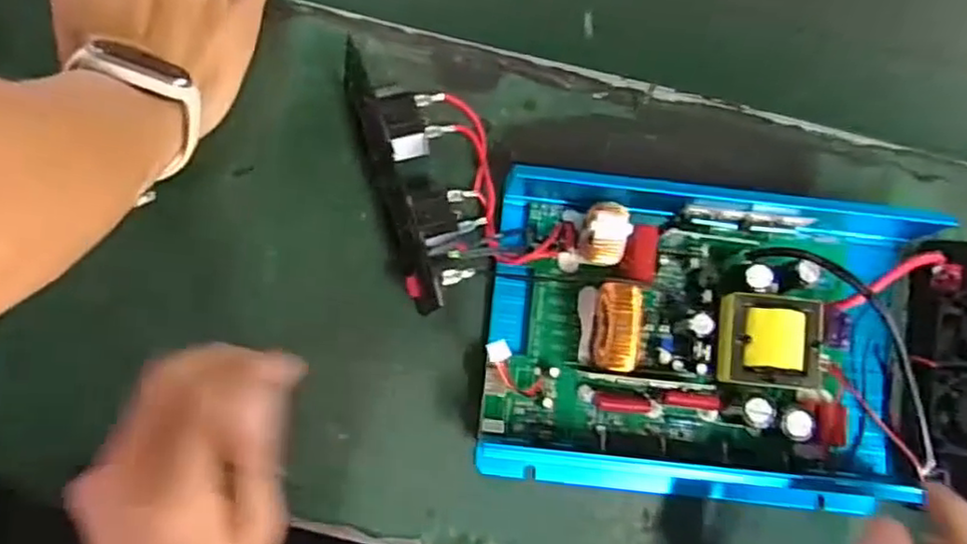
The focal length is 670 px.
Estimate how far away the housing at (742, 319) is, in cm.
34.5
